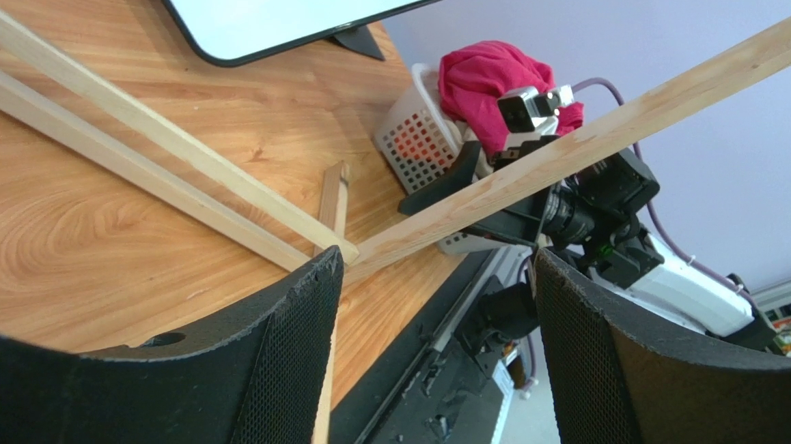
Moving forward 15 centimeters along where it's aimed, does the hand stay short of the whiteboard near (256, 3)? Yes.
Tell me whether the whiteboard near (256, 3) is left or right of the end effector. Left.
